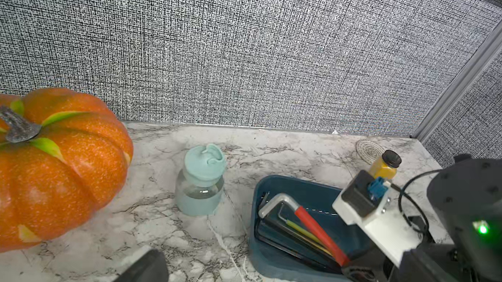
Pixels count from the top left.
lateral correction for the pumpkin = left
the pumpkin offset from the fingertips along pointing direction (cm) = 15
